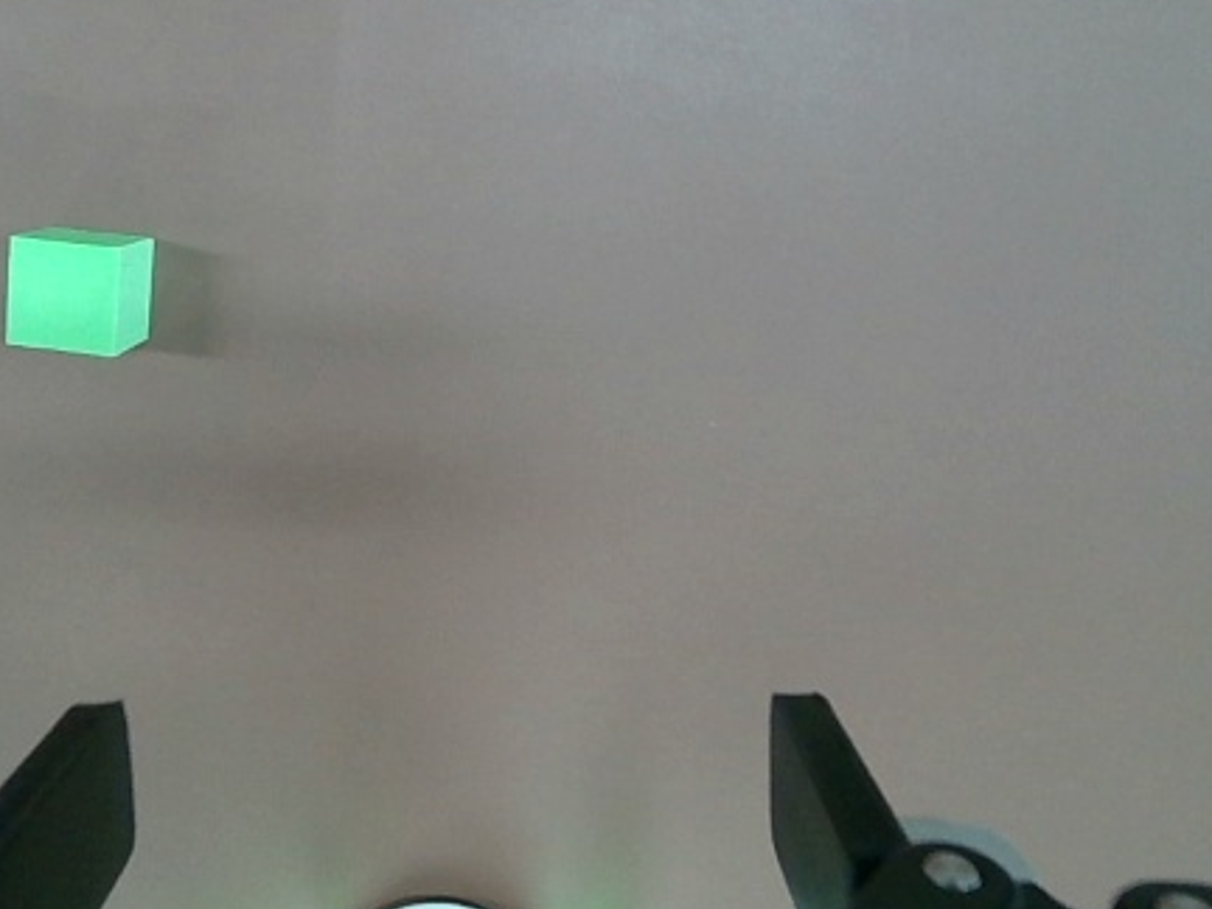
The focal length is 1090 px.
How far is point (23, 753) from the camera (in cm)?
69.8
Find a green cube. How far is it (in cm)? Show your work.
Position in the image: (77, 287)
Edge pixels: (10, 287), (150, 296)
Size in pixels = √((150 - 10)² + (296 - 287)²) = 140 px
Physical size ≈ 7.5 cm
Depth = focal length × physical size / size in pixels = 1090 × 7.5 / 140 = 58.4 cm
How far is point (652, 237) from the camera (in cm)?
64.7
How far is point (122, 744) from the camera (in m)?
0.151
